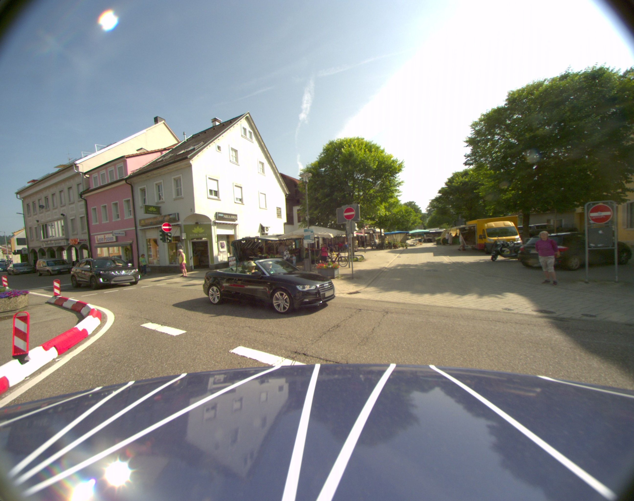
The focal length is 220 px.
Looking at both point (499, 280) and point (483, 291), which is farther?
point (499, 280)

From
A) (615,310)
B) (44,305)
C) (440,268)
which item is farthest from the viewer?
(440,268)

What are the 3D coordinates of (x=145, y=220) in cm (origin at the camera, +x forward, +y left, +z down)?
(1736, 1348, -257)

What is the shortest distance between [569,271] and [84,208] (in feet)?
120

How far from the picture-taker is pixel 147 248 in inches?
714

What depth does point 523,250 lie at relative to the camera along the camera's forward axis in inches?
401

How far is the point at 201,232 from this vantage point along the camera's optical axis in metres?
15.8

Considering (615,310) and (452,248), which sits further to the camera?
(452,248)

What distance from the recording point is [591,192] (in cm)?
1020

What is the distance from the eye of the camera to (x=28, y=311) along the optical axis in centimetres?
778

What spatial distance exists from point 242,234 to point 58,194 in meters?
24.5

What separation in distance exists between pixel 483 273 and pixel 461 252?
1210 centimetres

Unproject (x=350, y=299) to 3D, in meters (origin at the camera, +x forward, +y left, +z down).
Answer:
(7.93, -1.16, 1.65)

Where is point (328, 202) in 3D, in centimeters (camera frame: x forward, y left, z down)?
(1533, -71, -348)

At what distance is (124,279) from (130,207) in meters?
10.3

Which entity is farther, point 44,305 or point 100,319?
point 44,305

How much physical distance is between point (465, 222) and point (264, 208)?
24.1 m

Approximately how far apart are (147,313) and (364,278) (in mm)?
9016

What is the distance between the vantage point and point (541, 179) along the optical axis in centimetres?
1134

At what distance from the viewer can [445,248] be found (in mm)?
27466

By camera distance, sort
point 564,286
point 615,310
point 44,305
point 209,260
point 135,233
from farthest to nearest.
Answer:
point 135,233 → point 209,260 → point 44,305 → point 564,286 → point 615,310

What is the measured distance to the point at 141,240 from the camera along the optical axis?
17961mm

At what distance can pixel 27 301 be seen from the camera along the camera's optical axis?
7567 millimetres
